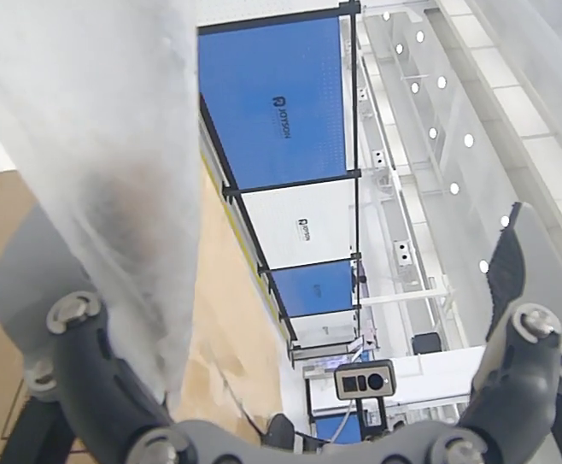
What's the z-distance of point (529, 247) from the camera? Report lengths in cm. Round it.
10
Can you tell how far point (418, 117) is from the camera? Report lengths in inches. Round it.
322
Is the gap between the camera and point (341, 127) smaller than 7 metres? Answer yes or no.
yes
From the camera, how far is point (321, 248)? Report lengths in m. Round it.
4.04
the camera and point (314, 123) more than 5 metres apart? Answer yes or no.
no
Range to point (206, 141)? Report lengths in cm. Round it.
284
